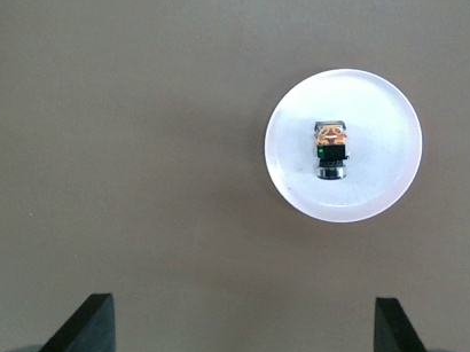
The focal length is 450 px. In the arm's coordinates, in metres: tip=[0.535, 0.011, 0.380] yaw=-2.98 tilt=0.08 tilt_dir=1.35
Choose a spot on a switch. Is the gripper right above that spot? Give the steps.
Switch: at (331, 148)
Spot straight below the gripper: (275, 137)
Gap right in the picture ≈ 0.065 m
Gap up in the picture ≈ -0.010 m
Picture right, in the arm's axes = (cos(yaw), sin(yaw)) = (cos(-2.98), sin(-2.98)) = (-0.987, -0.161)
Picture up, in the arm's axes = (-sin(yaw), cos(yaw)) = (0.161, -0.987)
Move = gap right · picture right + gap up · picture up = 0.065 · (-0.987, -0.161) + (-0.010) · (0.161, -0.987) = (-0.066, -0.001) m
New position = tip + move = (0.535, 0.011) + (-0.066, -0.001) = (0.469, 0.010) m
Distance to move = √((-0.066)² + (-0.001)²) = 0.066 m
Lined up (within 0.02 m)? 0.066 ≥ 0.02, so no
